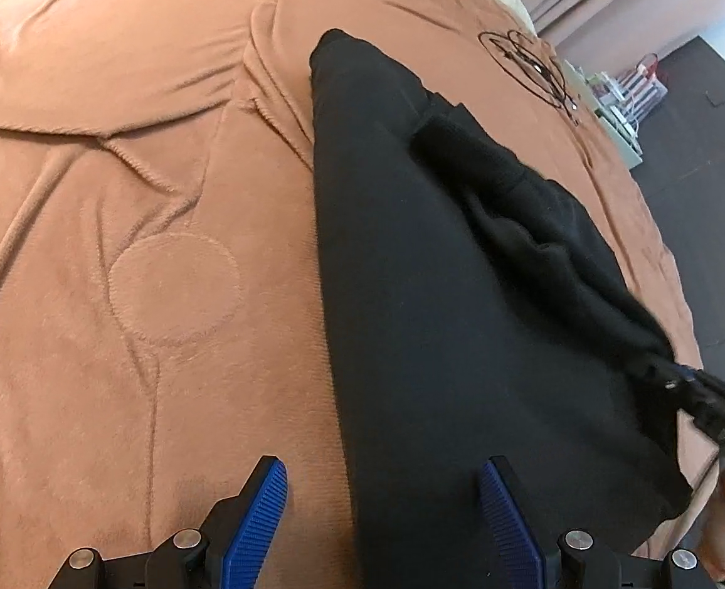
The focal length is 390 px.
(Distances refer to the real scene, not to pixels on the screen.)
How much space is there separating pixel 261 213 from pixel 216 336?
6.6cm

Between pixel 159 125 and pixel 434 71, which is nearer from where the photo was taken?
pixel 159 125

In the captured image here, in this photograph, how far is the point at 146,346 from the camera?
12.7cm

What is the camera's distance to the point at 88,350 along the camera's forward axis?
11.4 centimetres

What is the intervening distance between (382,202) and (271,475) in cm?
11.2

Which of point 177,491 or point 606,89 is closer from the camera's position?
point 177,491

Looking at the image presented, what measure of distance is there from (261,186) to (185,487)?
14.2 centimetres

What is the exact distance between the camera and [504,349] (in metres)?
0.15

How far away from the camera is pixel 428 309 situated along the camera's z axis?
0.468 ft

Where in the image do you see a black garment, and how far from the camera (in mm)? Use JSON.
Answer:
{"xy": [441, 315], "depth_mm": 144}

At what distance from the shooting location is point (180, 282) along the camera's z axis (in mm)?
145

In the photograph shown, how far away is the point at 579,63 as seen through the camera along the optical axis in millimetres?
1292

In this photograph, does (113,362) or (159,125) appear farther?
(159,125)

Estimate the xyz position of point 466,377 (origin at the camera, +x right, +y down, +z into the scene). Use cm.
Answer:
(3.9, 3.0, 13.7)

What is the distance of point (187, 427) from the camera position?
0.12 m

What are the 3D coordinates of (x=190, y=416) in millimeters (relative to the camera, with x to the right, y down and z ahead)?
(-64, 42, 127)

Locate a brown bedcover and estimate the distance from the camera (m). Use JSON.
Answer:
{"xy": [96, 276], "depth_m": 0.126}

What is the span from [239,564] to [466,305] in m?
0.12

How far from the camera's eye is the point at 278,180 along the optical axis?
19.4 cm
